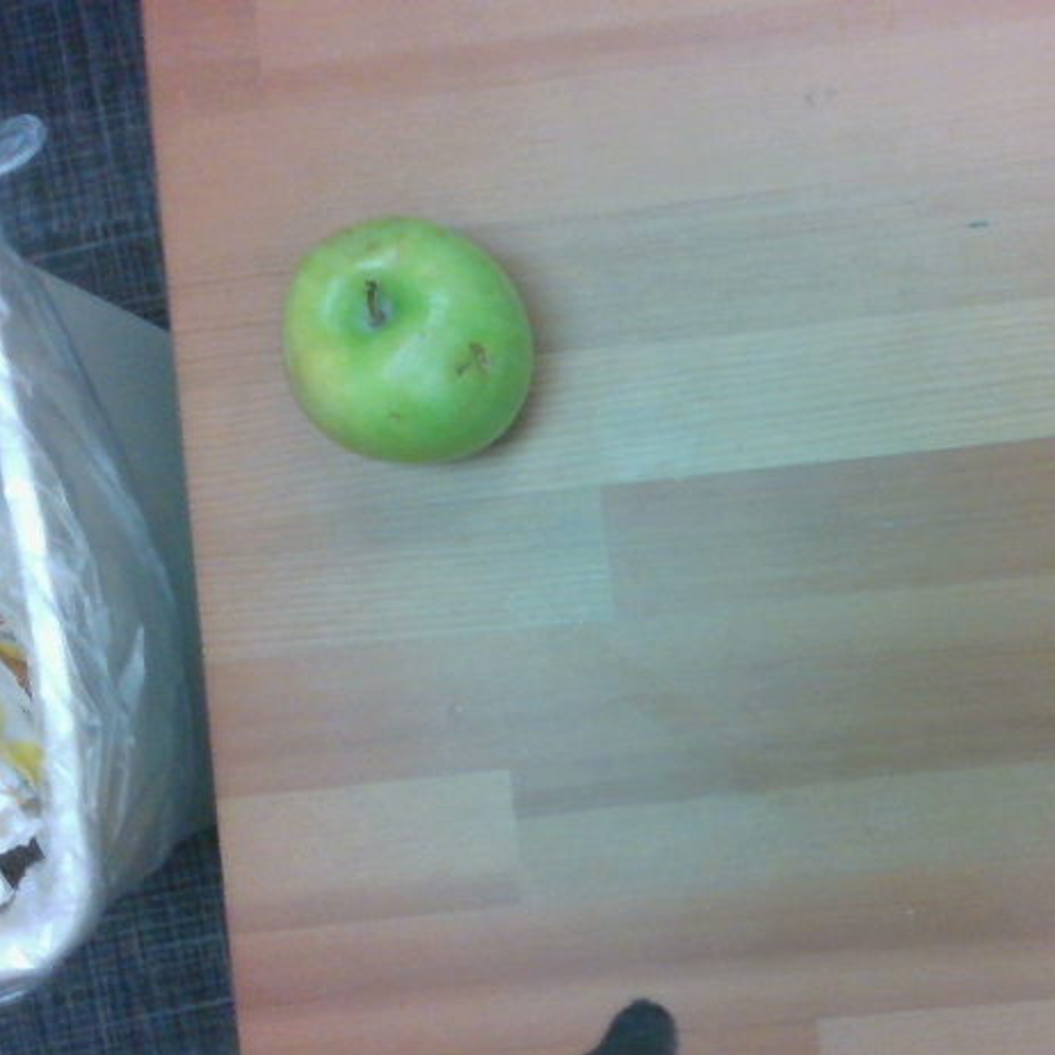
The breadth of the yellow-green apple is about 6.6 cm.
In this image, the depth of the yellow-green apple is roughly 36.4 cm.
